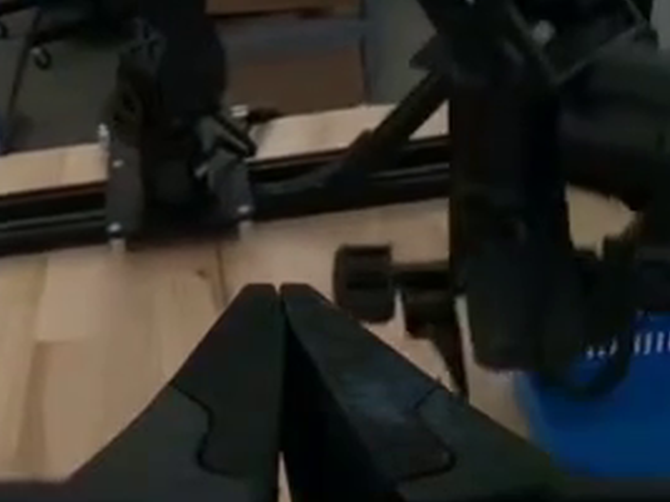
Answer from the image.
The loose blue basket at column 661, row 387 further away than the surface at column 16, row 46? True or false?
false
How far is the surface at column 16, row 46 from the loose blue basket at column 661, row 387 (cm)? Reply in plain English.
The distance is about 326 cm.
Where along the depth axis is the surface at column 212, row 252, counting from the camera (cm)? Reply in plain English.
Roughly 66 cm.
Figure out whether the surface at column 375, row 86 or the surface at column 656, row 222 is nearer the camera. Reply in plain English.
It looks like the surface at column 656, row 222 is nearer.
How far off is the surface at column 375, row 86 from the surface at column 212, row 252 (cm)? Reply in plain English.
That's roughly 190 cm.
